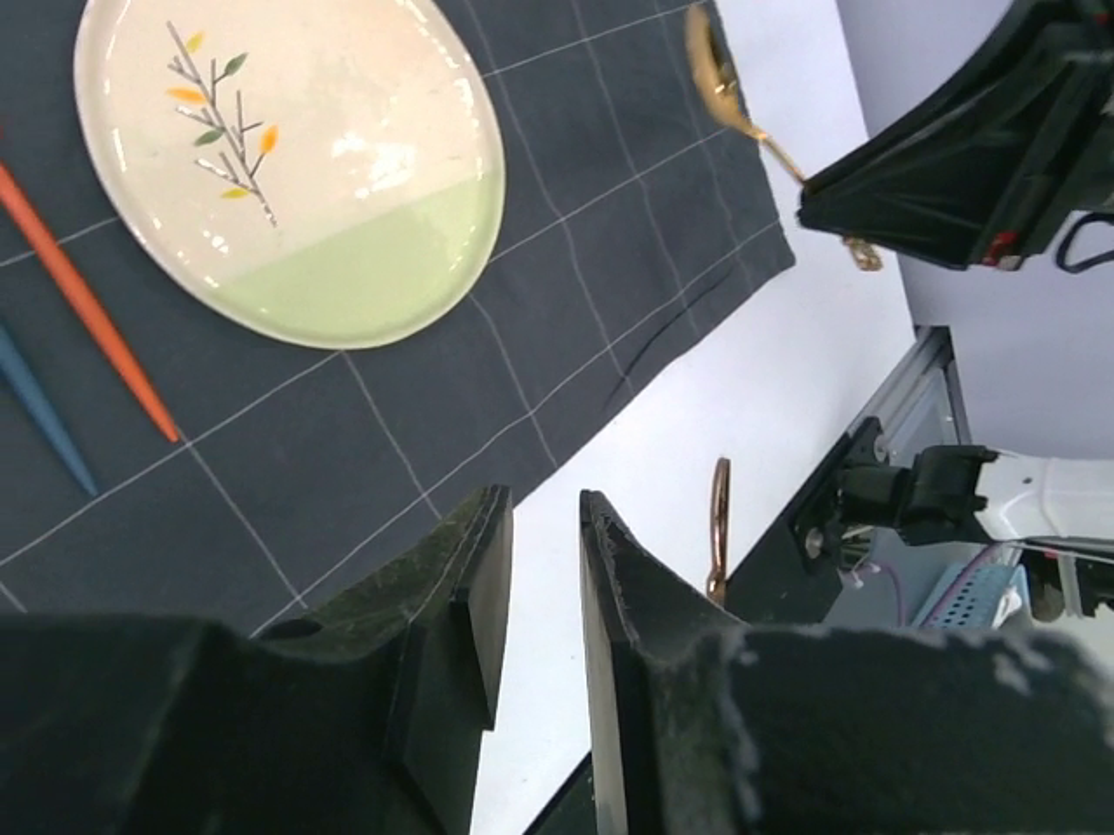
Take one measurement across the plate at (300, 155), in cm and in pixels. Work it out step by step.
Actual size ~ 20.6 cm
Opposite edges: (100, 174), (503, 174)
Size in pixels = 503 - 100 = 403 px
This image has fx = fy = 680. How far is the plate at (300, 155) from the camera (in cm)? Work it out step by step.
Distance from the camera = focal length * actual size / size in pixels = 680 * 20.6 / 403 = 34.8 cm
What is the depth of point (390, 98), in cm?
36.5
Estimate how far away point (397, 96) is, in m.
0.37
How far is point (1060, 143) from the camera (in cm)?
25.9
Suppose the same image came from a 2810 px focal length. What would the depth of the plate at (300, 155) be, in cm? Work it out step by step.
Distance from the camera = focal length * actual size / size in pixels = 2810 * 20.6 / 403 = 143.6 cm
